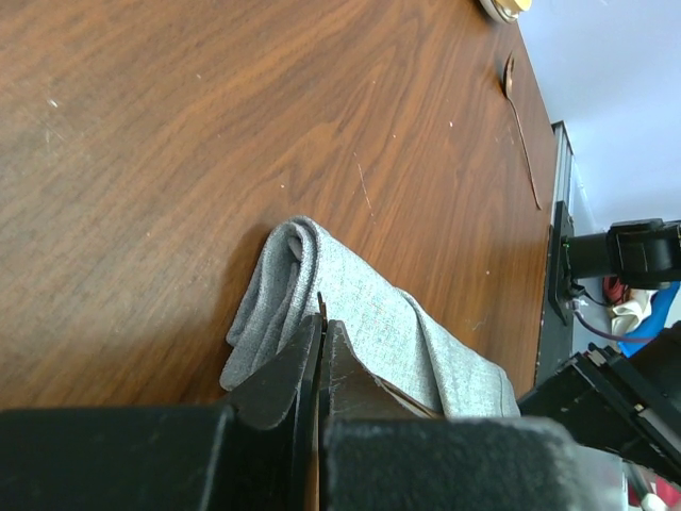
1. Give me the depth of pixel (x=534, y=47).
67.5 centimetres
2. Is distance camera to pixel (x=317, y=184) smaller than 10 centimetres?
No
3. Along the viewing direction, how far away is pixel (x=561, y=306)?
55.5 centimetres
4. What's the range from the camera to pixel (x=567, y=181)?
73.6 centimetres
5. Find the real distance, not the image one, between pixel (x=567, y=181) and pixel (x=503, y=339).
46.4 centimetres
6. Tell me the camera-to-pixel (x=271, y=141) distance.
19.6 centimetres
